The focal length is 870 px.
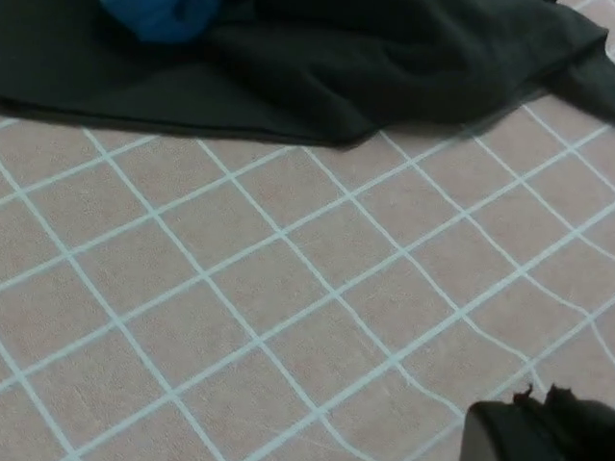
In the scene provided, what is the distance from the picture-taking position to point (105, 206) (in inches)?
15.83

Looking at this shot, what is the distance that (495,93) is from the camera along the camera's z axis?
0.50m

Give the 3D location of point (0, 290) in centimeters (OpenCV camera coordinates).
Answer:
(-13.0, 2.5, 35.8)

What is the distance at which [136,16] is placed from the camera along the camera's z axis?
45.1 centimetres

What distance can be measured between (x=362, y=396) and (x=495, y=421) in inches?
10.97

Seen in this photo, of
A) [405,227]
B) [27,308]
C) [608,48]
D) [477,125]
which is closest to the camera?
[27,308]

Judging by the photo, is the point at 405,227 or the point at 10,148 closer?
the point at 10,148

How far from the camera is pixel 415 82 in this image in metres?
0.48

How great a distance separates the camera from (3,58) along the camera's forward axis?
42.9 cm

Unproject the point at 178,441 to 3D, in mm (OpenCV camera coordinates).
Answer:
(-51, 85, 344)

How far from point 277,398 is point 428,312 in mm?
95

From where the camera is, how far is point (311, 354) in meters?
0.39

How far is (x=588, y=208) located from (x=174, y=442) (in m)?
0.28

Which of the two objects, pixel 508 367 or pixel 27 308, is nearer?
pixel 27 308

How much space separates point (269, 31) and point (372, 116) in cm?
7.2

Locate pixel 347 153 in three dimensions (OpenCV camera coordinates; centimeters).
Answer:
(2.1, -4.1, 47.4)

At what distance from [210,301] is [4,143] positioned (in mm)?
126

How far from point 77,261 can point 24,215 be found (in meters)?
0.03

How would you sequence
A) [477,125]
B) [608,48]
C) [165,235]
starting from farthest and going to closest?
[608,48] → [477,125] → [165,235]

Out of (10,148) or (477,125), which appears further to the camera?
(477,125)

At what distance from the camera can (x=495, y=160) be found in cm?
50.7

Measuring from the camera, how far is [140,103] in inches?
17.48

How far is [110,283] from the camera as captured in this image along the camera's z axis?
37.7cm
